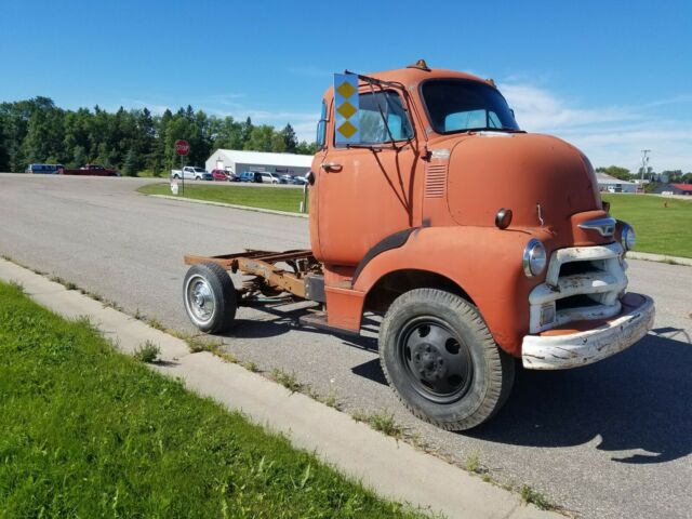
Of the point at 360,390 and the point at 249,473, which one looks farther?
the point at 360,390

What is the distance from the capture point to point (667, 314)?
6.95m

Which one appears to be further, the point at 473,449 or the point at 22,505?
the point at 473,449

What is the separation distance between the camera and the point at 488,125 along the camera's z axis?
467 centimetres

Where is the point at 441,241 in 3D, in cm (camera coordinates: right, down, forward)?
(65, -12, 367)

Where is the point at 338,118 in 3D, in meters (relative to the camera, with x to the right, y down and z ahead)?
(-0.05, -1.04, 3.99)

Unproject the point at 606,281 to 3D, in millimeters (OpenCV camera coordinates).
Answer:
(1824, 155, 3811)

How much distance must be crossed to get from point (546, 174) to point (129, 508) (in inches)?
126

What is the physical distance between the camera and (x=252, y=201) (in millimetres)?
30562

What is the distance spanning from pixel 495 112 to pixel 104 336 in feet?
14.3

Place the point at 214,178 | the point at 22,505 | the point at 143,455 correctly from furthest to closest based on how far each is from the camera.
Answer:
1. the point at 214,178
2. the point at 143,455
3. the point at 22,505

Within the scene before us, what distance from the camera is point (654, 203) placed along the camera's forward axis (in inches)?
1774

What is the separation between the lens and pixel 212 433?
134 inches

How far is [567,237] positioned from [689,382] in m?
2.08

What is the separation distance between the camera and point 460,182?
3.88 metres

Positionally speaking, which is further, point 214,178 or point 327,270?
point 214,178

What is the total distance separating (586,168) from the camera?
4.03m

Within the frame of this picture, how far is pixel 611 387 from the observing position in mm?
4547

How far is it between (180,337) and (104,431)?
2.33 meters

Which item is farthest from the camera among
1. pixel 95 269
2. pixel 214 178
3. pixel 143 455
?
pixel 214 178

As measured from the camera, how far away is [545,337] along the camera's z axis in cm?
325

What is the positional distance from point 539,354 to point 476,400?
55cm

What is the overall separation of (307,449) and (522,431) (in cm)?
151
